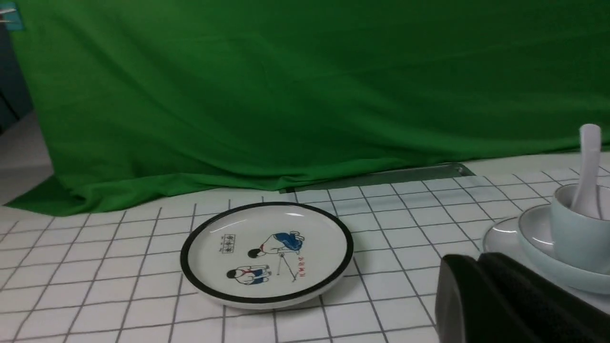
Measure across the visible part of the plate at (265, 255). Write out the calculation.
True size ~ 18.1 cm
Edge pixels: (180, 263), (353, 248)
Size in the image = sqrt((353 - 180)**2 + (263 - 248)**2) = 174 px
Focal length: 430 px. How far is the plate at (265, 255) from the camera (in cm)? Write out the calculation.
Depth = focal length * true size / size in the image = 430 * 18.1 / 174 = 44.7 cm
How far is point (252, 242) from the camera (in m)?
0.507
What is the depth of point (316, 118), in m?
0.635
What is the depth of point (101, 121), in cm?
59.5
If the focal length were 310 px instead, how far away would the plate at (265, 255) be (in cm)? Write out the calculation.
Depth = focal length * true size / size in the image = 310 * 18.1 / 174 = 32.2 cm
